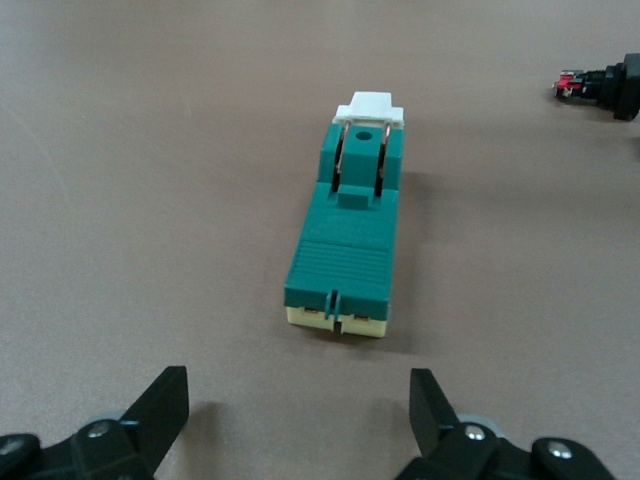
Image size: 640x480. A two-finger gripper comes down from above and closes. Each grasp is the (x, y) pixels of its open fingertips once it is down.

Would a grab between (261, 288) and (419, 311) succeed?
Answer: No

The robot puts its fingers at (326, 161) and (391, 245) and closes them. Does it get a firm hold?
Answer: No

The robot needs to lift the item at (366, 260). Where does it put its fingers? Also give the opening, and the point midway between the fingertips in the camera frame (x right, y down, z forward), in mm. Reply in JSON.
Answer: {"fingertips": [[294, 205], [417, 218]], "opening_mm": 65, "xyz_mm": [17, -17, 205]}

